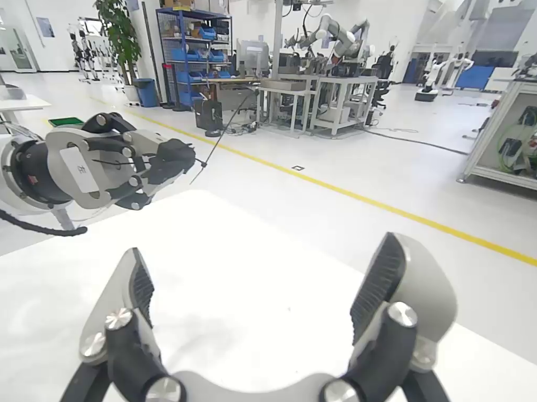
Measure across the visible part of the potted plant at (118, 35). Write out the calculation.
Real size: about 47.2 cm
Opposite edges: (108, 39), (134, 30)
Size in the image = sqrt((134 - 108)^2 + (39 - 30)^2) = 28 px
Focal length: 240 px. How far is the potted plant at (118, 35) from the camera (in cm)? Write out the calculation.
Depth = focal length * real size / size in the image = 240 * 47.2 / 28 = 404.6 cm
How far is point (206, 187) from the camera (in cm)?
226.2
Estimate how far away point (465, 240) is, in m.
1.701
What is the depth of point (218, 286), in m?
0.460
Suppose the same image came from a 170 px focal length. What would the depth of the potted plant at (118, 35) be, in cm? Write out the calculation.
Depth = focal length * real size / size in the image = 170 * 47.2 / 28 = 286.6 cm
